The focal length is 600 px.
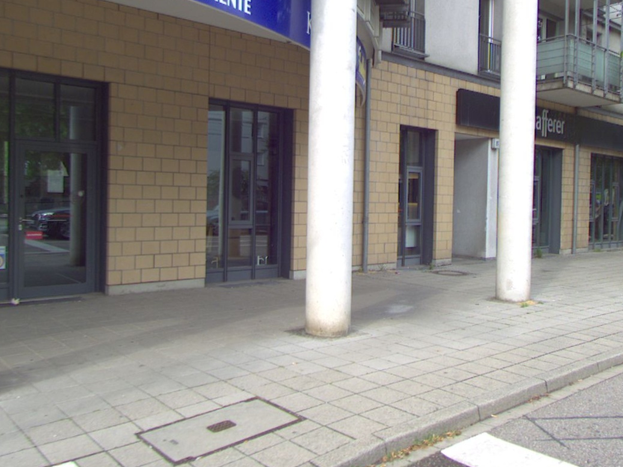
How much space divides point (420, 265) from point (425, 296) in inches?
171

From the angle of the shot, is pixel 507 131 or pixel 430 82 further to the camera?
pixel 430 82

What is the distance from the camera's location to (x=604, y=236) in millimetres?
21618

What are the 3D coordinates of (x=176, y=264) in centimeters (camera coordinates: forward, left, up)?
(928, 211, -46)

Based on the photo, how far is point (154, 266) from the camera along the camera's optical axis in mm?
9003

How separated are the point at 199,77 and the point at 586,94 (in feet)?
36.3

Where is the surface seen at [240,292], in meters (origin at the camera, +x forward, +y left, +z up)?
(9.09, 1.09, -0.85)

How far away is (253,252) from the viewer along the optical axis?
10610 millimetres

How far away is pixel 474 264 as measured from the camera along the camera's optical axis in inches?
540

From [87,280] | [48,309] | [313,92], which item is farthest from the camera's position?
[87,280]

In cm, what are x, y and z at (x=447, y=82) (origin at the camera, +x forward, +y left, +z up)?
(1339, -306, 331)

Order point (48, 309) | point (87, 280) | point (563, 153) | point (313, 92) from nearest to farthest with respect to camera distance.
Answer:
point (313, 92)
point (48, 309)
point (87, 280)
point (563, 153)

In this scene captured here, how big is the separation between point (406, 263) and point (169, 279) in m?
5.98

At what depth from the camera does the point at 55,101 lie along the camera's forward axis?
33.9 ft

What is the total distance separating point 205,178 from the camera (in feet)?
38.5

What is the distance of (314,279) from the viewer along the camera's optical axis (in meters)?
6.38

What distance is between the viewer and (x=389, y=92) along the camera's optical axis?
12169 mm

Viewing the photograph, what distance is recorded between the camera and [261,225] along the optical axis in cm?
1207

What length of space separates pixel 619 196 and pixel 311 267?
17.4 meters

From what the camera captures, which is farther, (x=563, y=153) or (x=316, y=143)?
(x=563, y=153)

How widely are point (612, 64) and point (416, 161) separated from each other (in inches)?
259

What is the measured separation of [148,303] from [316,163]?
3179mm

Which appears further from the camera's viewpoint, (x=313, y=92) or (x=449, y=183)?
(x=449, y=183)
